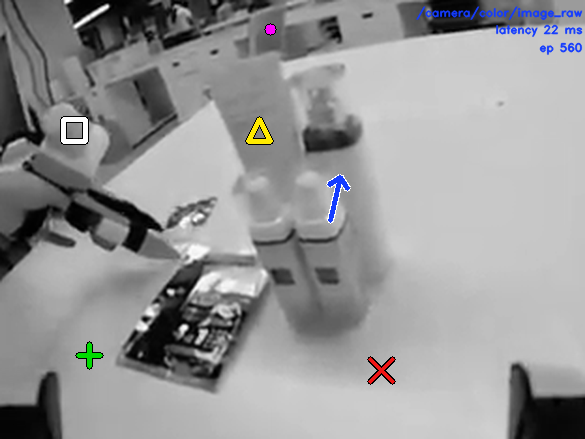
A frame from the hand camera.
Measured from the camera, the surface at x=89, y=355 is 32.6cm away.
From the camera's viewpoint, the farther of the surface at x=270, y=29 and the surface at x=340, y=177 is the surface at x=270, y=29.
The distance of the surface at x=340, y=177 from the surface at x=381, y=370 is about 13.0cm.
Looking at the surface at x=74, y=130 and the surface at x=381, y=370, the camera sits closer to the surface at x=381, y=370.
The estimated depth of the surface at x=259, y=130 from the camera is 26.7cm.
